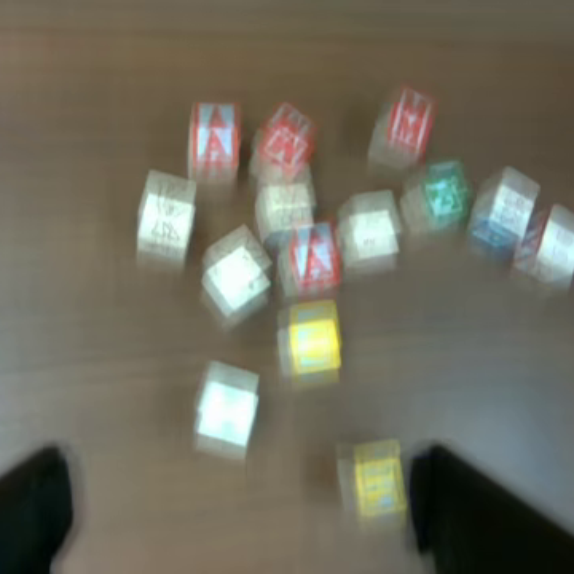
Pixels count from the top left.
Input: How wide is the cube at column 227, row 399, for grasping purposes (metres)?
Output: 0.034
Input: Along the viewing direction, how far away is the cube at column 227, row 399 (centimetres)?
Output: 29.6
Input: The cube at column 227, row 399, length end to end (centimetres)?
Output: 5.3
